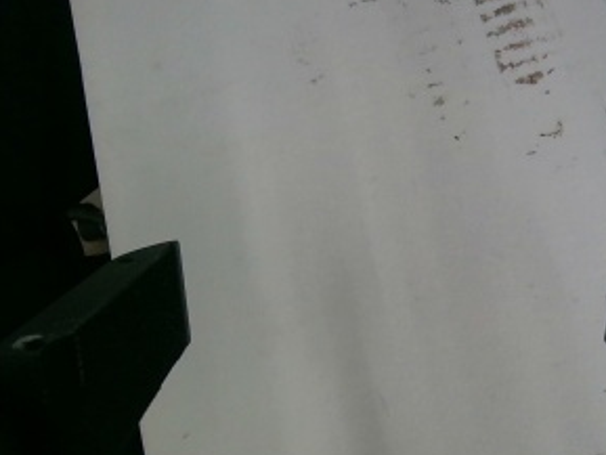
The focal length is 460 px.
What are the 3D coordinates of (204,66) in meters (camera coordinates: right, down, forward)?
(-0.053, -0.089, 0.259)

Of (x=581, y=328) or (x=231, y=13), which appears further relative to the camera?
(x=231, y=13)

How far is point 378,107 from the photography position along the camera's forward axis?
246mm

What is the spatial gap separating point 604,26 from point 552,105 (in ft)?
0.204

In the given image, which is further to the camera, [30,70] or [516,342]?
[30,70]

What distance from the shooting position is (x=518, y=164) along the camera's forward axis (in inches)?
9.17

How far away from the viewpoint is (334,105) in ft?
0.814

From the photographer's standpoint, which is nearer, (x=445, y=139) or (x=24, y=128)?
(x=445, y=139)

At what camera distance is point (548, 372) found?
21.1cm

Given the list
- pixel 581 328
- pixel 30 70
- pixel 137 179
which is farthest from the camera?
pixel 30 70

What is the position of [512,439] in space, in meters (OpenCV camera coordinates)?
(0.100, 0.102, 0.206)

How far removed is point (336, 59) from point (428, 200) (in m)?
0.094

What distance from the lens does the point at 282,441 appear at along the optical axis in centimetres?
21.7

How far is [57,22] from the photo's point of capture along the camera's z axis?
0.413m

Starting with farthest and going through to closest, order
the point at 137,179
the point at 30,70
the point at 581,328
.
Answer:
the point at 30,70, the point at 137,179, the point at 581,328

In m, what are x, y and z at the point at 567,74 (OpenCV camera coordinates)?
(0.148, -0.086, 0.241)

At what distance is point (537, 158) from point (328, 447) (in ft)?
0.601

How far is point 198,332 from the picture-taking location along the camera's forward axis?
23.1 centimetres

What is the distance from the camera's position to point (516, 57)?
24.5cm

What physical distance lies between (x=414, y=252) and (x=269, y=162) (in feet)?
0.293

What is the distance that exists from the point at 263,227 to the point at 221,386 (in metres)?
0.080

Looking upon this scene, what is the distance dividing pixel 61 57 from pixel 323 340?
0.348 meters

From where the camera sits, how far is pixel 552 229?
225mm
